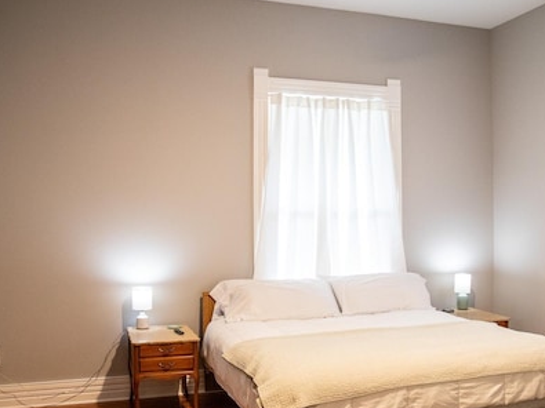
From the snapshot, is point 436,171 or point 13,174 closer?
point 13,174

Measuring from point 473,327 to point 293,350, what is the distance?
1224 mm

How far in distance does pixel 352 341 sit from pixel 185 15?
2.73 meters

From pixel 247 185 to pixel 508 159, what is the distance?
223 centimetres

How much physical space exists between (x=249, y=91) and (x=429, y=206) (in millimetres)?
1771

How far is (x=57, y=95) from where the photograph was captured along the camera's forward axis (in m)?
4.35

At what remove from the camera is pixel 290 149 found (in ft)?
15.3

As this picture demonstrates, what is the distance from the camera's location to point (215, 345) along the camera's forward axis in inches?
149

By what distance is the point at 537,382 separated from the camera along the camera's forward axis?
9.55 ft

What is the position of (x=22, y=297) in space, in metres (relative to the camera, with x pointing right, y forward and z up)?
(-1.70, 4.24, -0.64)

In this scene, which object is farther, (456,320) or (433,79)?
(433,79)

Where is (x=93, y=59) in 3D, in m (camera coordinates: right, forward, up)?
(-1.25, 4.41, 1.00)

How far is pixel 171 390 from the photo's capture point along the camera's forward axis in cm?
443

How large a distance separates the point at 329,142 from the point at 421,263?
1291 mm

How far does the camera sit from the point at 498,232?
201 inches

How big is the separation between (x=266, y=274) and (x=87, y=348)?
4.48 ft

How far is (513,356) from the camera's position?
2890 millimetres

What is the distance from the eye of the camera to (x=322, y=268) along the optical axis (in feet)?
15.3

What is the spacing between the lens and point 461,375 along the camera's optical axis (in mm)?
2792

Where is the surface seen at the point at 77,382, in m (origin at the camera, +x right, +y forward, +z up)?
(-1.36, 4.28, -1.26)
